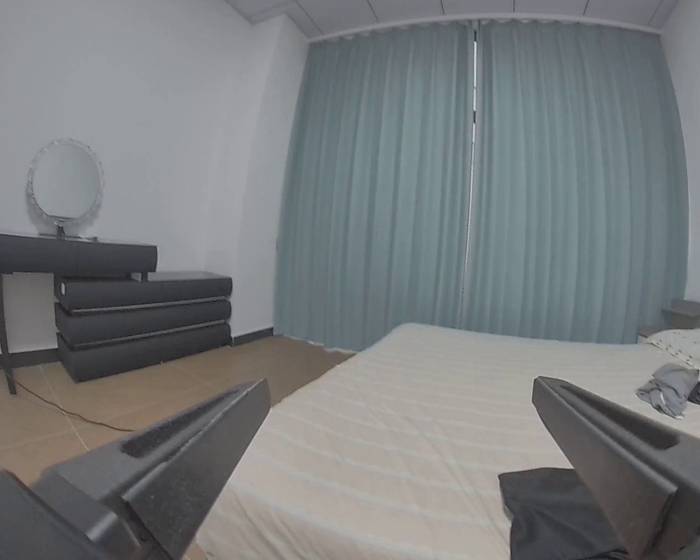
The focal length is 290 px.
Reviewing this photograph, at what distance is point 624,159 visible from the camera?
4.311 feet

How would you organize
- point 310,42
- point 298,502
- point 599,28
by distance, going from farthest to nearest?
point 310,42 > point 599,28 > point 298,502

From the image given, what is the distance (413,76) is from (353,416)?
2411 millimetres

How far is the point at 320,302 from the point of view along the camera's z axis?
2.399 metres

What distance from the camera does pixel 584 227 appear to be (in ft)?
4.934

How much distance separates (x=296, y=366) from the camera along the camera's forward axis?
2.027 metres

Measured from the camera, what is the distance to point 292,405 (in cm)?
74.0

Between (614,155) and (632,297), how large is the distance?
1.024m

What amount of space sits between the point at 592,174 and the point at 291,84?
2.649 meters

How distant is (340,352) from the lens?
234.7 cm

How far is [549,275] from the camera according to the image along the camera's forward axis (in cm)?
164.1

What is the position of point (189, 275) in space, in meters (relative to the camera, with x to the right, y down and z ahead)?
(-1.172, -0.009, 2.008)

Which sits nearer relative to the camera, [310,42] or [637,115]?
[637,115]

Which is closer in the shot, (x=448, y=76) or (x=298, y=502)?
(x=298, y=502)

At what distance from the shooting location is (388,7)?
1778 mm

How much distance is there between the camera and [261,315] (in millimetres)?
2514

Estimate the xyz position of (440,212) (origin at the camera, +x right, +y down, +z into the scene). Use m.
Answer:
(0.642, -0.478, 1.939)

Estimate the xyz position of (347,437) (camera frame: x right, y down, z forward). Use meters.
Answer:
(-0.014, 0.356, 0.620)

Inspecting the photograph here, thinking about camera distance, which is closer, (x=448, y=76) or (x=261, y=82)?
(x=448, y=76)

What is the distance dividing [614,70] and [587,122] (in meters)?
0.581

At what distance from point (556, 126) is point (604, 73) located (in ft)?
2.248

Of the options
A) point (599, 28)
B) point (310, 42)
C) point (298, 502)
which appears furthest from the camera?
point (310, 42)

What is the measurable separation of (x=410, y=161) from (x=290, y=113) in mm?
1269
